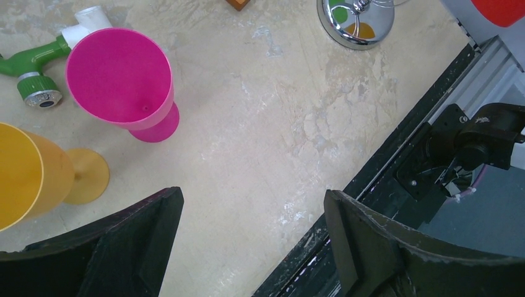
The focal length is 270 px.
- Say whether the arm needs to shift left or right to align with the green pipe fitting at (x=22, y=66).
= left
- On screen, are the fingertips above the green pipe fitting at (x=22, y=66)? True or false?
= false
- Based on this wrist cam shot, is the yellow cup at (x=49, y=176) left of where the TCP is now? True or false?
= true
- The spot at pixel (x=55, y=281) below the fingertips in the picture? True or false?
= true
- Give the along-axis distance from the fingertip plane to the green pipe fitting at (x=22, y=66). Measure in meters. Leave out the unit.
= 0.214
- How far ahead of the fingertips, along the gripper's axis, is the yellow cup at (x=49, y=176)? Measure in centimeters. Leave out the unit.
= 4.5
